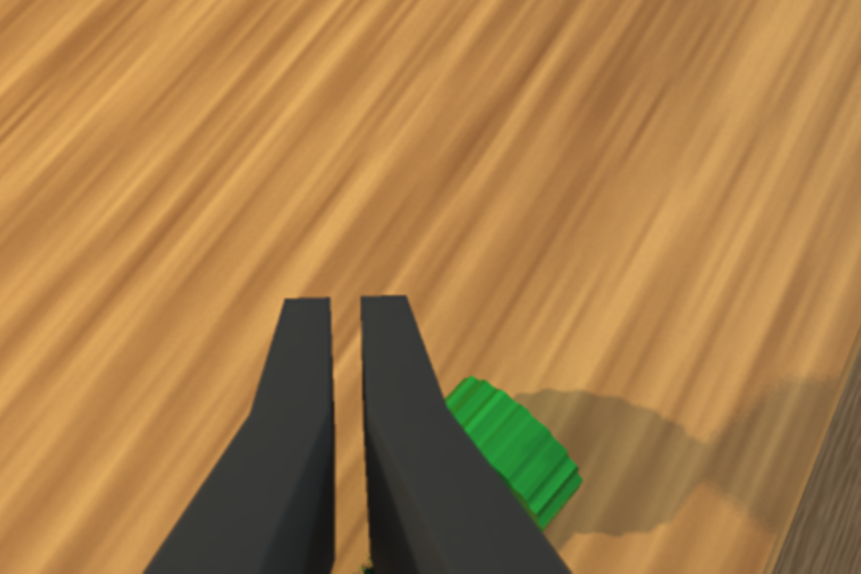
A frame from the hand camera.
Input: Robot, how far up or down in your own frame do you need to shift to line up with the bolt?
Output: 1.0 inches down in the wrist view.
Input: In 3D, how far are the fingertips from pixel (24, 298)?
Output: That's about 3.4 inches.
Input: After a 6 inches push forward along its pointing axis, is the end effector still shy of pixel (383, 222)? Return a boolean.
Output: False
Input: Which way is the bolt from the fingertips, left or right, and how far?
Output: About 1.0 inches to the right.
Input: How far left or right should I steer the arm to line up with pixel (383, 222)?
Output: It's 0.3 inches to the right.
